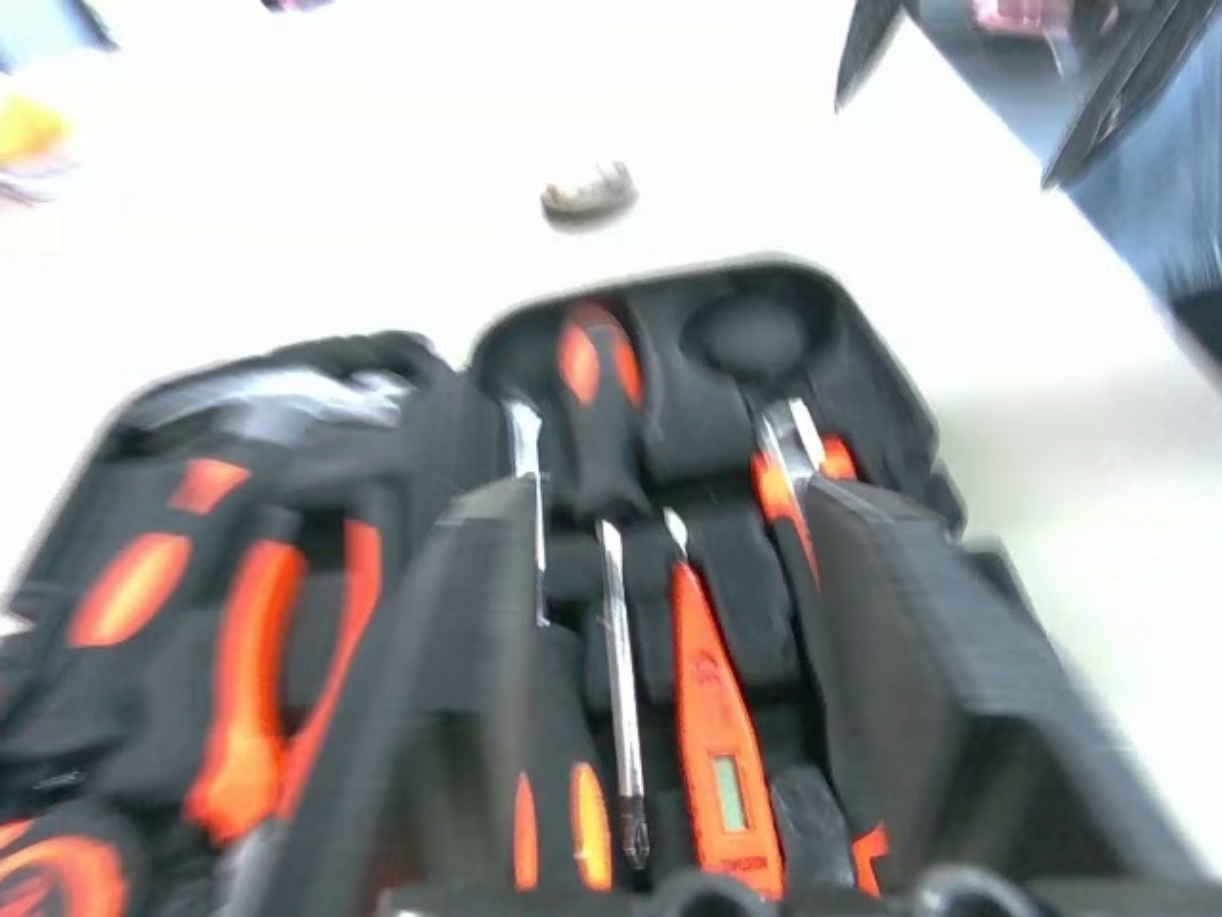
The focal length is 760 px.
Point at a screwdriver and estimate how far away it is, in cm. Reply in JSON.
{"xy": [718, 749], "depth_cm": 17.6}
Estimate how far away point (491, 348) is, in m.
0.27
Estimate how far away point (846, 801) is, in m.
0.17
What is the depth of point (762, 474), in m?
0.23
